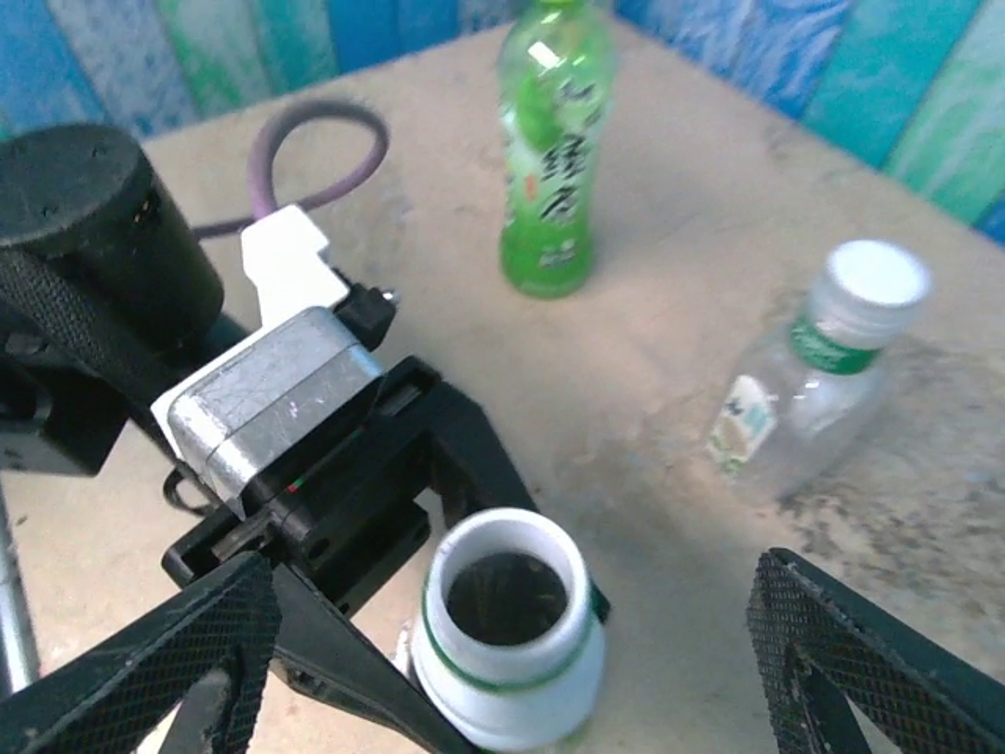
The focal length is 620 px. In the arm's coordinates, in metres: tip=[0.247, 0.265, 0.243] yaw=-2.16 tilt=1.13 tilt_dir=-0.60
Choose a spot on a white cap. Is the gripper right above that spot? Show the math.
White cap: pixel (873, 283)
Where the gripper would land: (508, 647)
Error right in the picture ≈ 0.147 m
Error up in the picture ≈ 0.145 m
Picture right, in the arm's axes = (cos(yaw), sin(yaw)) = (cos(-2.16), sin(-2.16)) = (-0.556, -0.831)
Picture up, in the arm's axes = (-sin(yaw), cos(yaw)) = (0.831, -0.556)
Move = error right * picture right + error up * picture up = 0.147 * (-0.556, -0.831) + 0.145 * (0.831, -0.556) = (0.039, -0.203) m
Target = tip + move = (0.247, 0.265) + (0.039, -0.203) = (0.286, 0.062) m
Length of the move = sqrt(0.039^2 + (-0.203)^2) = 0.207 m
Lined up (within 0.02 m)? 0.207 >= 0.02, so no
